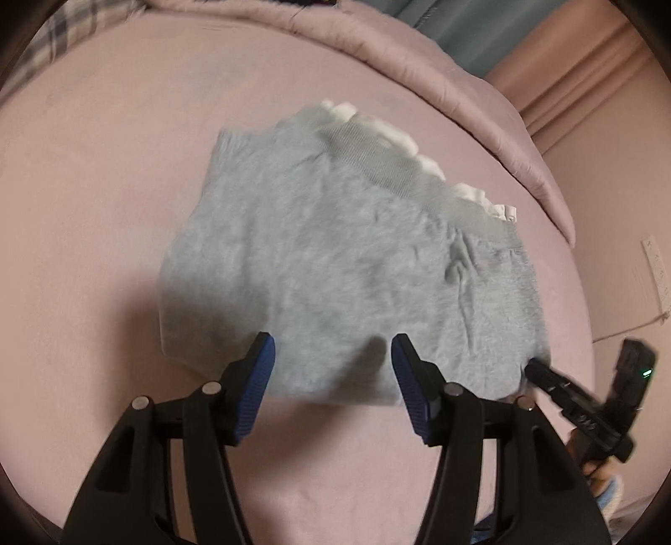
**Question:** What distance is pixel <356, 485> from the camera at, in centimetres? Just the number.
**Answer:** 12.5

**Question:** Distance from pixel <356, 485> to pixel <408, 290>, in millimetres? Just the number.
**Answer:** 145

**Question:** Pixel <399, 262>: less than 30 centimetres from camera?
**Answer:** Yes

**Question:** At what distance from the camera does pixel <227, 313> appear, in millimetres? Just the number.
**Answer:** 131

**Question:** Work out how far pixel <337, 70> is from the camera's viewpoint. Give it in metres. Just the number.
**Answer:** 0.344

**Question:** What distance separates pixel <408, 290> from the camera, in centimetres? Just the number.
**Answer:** 19.1

